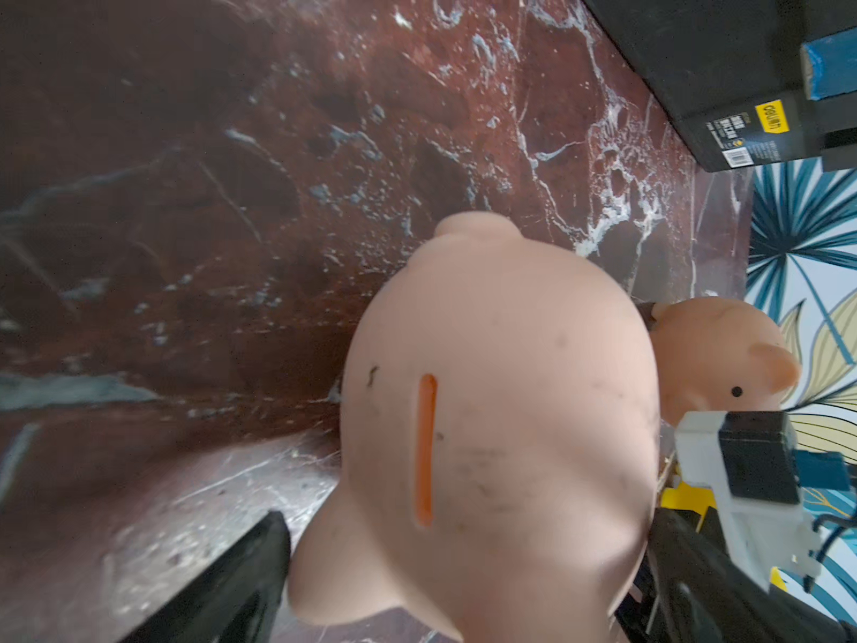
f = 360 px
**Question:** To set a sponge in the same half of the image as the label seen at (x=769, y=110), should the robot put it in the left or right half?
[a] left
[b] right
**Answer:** [b] right

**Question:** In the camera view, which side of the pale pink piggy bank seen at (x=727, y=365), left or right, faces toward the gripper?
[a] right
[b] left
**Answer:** [b] left

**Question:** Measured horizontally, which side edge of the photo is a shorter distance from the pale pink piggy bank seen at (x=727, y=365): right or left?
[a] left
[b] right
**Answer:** [b] right

